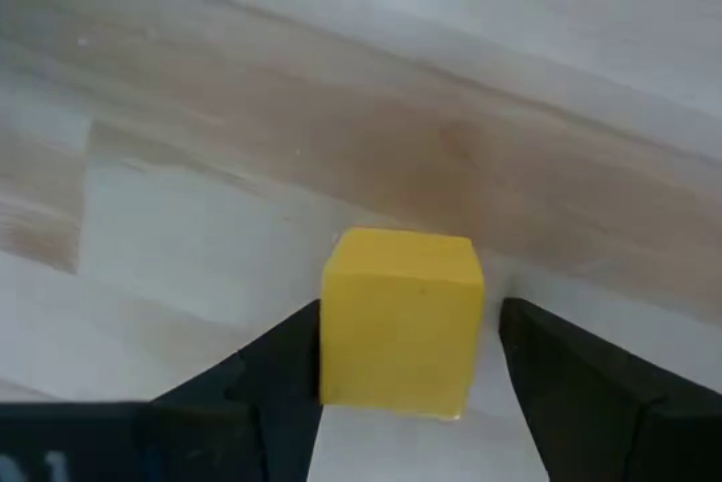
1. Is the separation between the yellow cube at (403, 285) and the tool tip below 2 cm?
No
